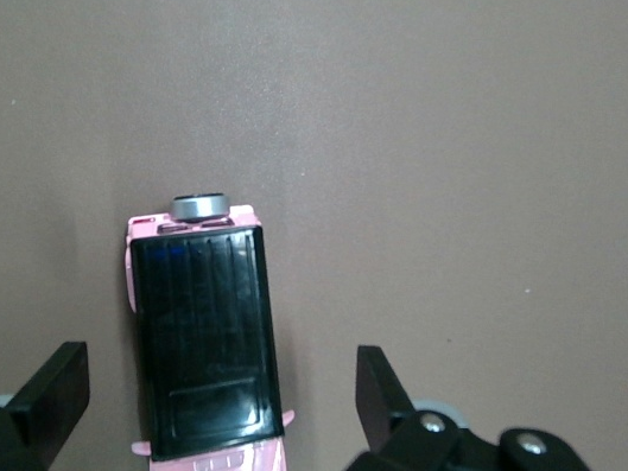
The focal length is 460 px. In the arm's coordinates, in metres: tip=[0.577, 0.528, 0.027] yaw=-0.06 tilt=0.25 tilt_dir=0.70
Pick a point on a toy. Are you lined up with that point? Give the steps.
Toy: at (204, 342)
Where the gripper would land: (226, 355)
Offset right in the picture ≈ -0.008 m
Offset up in the picture ≈ 0.007 m
Picture right, in the arm's axes = (cos(yaw), sin(yaw)) = (cos(-0.06), sin(-0.06)) = (0.998, -0.060)
Picture up, in the arm's axes = (-sin(yaw), cos(yaw)) = (0.060, 0.998)
Move = offset right · picture right + offset up · picture up = -0.008 · (0.998, -0.060) + 0.007 · (0.060, 0.998) = (-0.008, 0.007) m
New position = tip + move = (0.577, 0.528) + (-0.008, 0.007) = (0.569, 0.535) m
Distance to move = √((-0.008)² + 0.007²) = 0.011 m
Lined up (within 0.02 m)? 0.011 < 0.02, so yes
